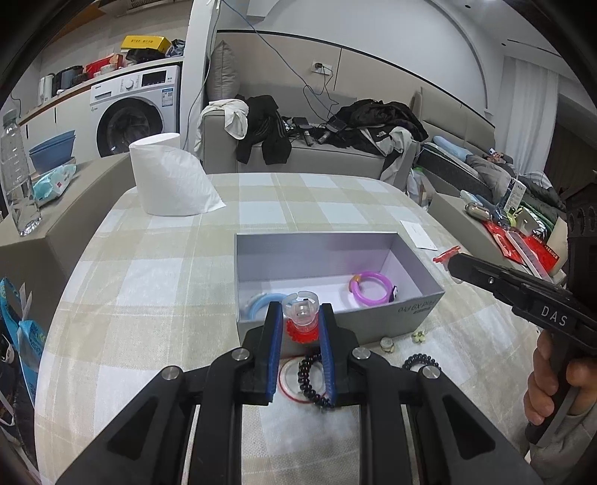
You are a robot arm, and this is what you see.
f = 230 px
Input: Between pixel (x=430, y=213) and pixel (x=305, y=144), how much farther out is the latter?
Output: Approximately 68.0 cm
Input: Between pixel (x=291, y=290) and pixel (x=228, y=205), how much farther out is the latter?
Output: Approximately 12.8 cm
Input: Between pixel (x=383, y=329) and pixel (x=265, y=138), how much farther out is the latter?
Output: Approximately 92.1 cm
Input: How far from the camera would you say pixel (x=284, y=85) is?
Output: Approximately 135.0 cm
